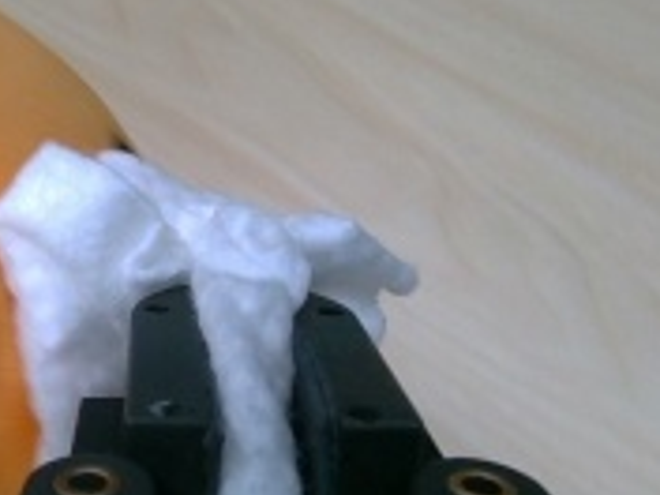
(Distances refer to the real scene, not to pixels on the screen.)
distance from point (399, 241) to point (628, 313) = 0.052 m
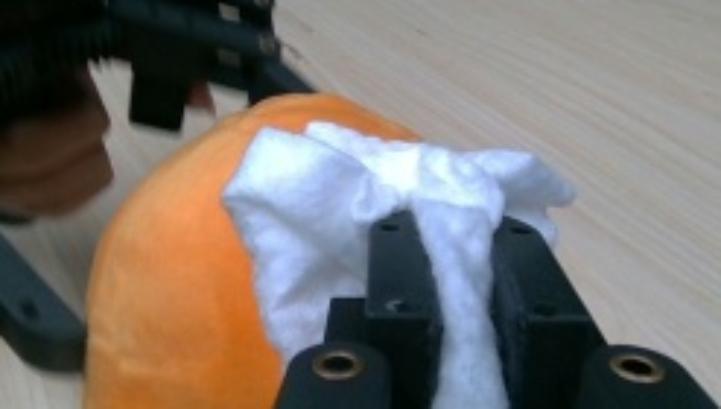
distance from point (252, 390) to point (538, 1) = 0.419 m
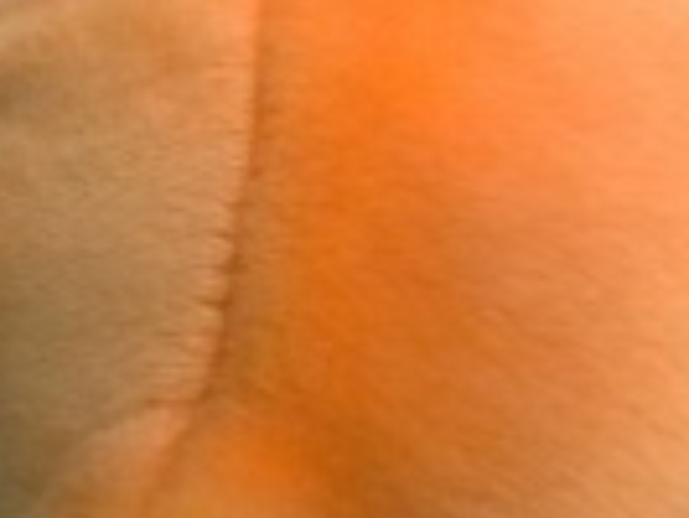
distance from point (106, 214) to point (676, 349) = 0.038 m
